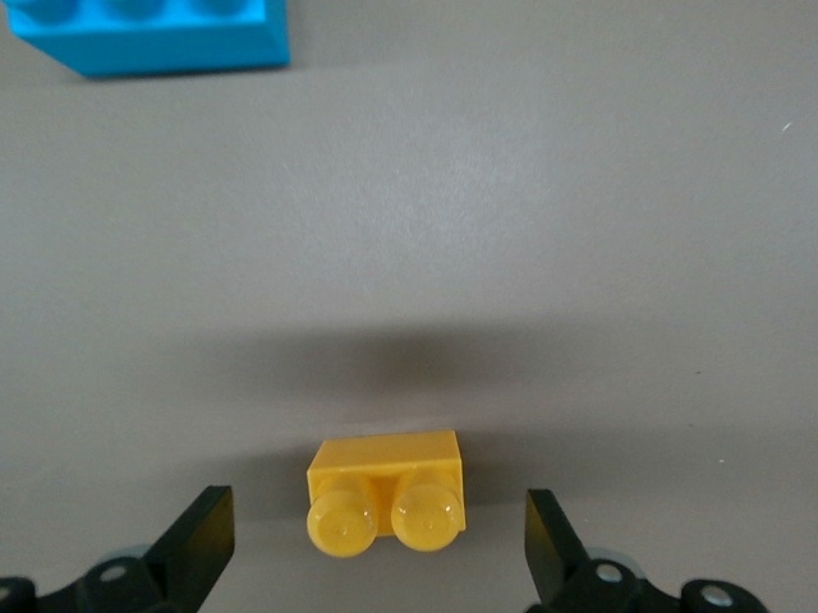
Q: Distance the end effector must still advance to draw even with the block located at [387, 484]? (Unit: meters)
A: 0.035 meters
